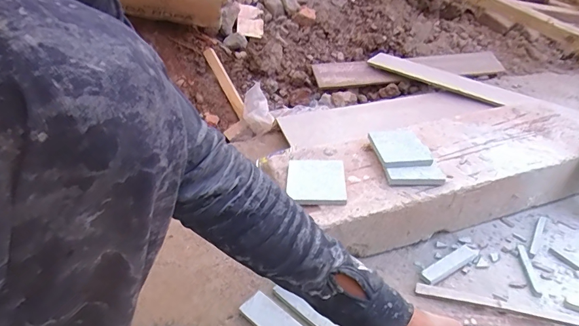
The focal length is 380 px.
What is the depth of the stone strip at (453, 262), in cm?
58.5
